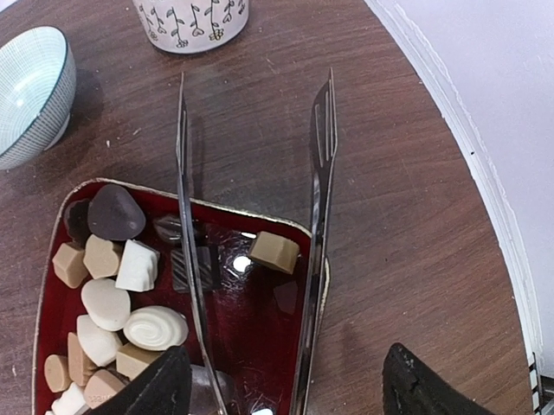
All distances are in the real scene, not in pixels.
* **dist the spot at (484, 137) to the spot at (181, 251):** 28.2 centimetres.
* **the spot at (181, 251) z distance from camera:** 15.0 centimetres.
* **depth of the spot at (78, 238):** 14.3 centimetres.
